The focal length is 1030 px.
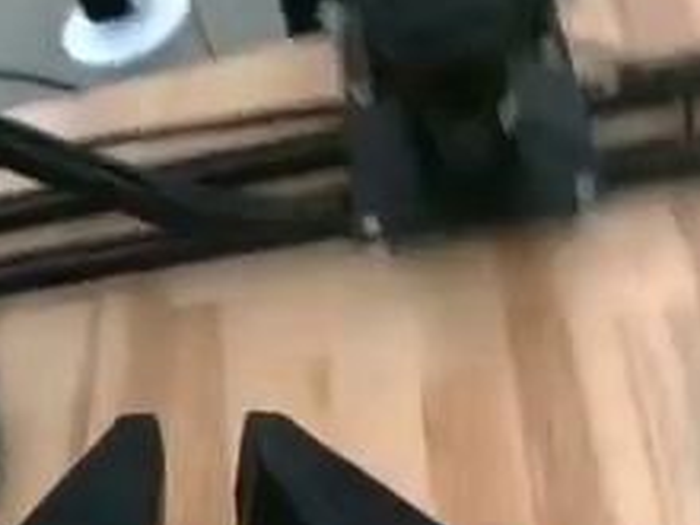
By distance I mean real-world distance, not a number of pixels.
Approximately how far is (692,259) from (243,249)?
227 mm

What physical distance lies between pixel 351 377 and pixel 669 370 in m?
0.141

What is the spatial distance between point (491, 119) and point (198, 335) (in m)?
0.188

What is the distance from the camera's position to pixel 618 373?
50.3 cm

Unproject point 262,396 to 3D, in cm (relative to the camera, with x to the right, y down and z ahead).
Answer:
(-4.6, 6.9, 53.4)

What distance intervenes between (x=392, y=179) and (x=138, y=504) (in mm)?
488

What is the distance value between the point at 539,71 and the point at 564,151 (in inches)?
1.90

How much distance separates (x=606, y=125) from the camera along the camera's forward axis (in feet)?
1.943

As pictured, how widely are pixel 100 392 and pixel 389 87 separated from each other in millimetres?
223

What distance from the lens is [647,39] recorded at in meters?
0.627

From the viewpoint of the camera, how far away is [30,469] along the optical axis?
53.4cm

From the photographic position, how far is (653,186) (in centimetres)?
56.8

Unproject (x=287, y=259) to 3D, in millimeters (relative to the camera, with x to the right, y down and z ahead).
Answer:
(-37, -2, 590)

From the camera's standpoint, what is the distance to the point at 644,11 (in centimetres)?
64.3

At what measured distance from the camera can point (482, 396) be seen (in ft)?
1.673

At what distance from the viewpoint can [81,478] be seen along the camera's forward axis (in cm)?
8.5

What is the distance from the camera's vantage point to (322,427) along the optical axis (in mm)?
516

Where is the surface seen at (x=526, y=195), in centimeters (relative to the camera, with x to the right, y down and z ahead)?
(8.3, -3.3, 54.6)
